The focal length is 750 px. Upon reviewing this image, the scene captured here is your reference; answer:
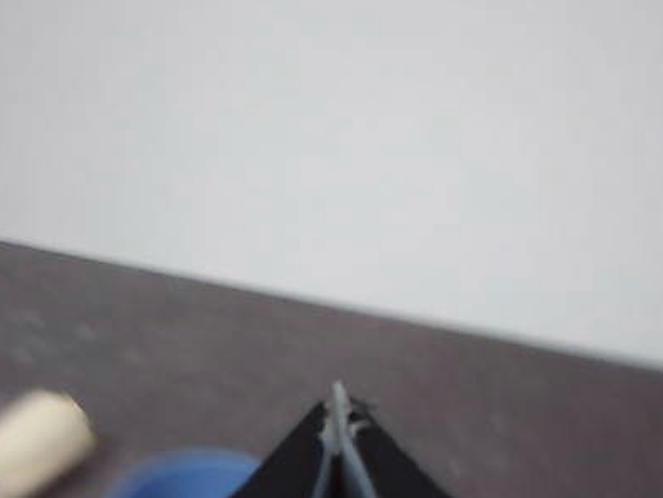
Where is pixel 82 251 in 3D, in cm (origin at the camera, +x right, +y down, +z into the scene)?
(-32.7, 0.4, 99.4)

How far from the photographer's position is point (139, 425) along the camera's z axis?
2.008 feet

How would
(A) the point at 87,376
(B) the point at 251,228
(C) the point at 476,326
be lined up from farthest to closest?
(B) the point at 251,228
(C) the point at 476,326
(A) the point at 87,376

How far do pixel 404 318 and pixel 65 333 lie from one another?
0.365 metres

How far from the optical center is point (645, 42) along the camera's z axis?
2.193ft

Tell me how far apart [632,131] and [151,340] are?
1.664ft

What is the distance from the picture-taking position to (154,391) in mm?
665

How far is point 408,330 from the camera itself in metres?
0.823

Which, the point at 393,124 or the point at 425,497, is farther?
the point at 393,124

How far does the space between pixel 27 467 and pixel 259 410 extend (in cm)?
20.1

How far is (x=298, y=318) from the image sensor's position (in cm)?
83.9

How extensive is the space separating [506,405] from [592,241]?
194mm

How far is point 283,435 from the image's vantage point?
609mm

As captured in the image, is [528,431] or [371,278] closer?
[528,431]

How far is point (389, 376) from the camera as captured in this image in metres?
0.713

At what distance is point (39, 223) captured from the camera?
39.49 inches

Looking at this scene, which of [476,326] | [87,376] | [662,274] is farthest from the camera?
[476,326]

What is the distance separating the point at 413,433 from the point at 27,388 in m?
0.338

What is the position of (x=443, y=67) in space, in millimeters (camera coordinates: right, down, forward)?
(109, -177, 741)

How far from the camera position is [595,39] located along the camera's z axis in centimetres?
68.2

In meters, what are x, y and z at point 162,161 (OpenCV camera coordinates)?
(-0.200, -0.104, 0.899)

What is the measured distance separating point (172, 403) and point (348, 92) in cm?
36.1

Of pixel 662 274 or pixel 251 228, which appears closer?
pixel 662 274
